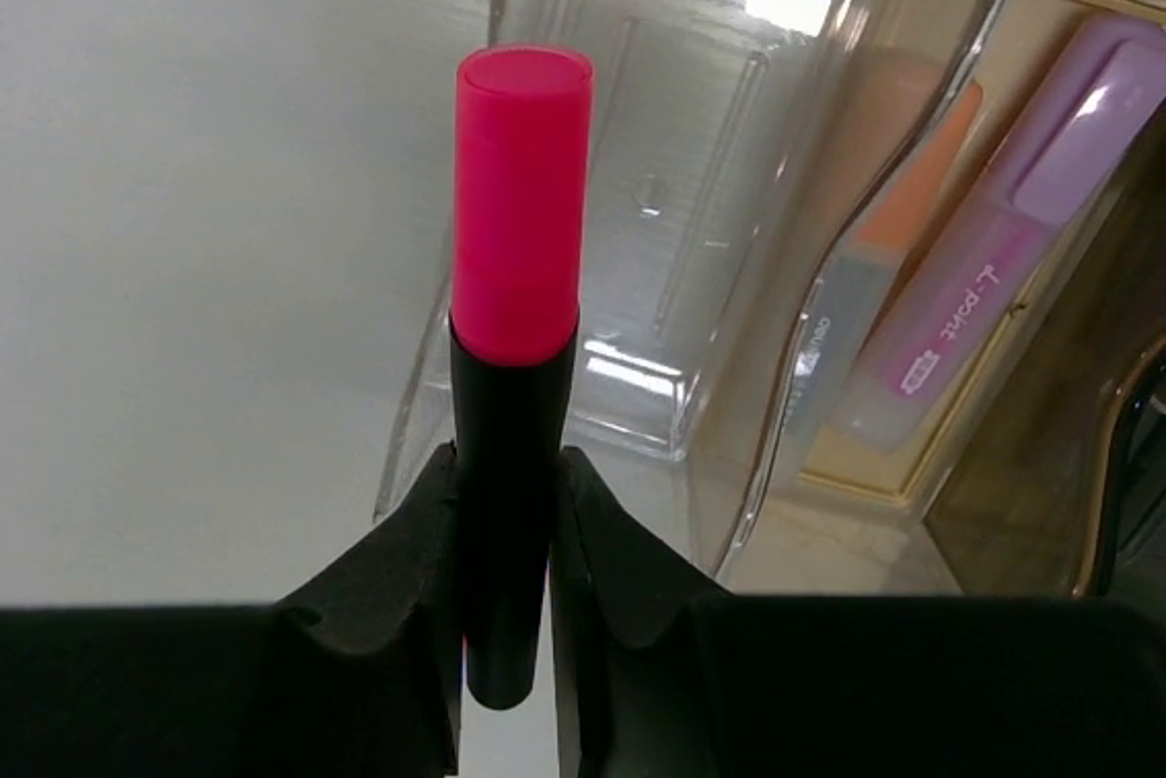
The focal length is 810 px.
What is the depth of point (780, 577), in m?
0.264
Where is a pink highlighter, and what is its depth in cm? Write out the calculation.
Pixel: (1105, 87)
Endpoints: (964, 204), (1041, 256)
Size in the image = √((1041 - 964)² + (256 - 204)²) = 93 px
Physical size ≈ 2.2 cm
Depth = focal length × physical size / size in the image = 810 × 2.2 / 93 = 19.2 cm
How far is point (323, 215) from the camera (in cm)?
22.3
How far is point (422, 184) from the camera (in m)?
0.217
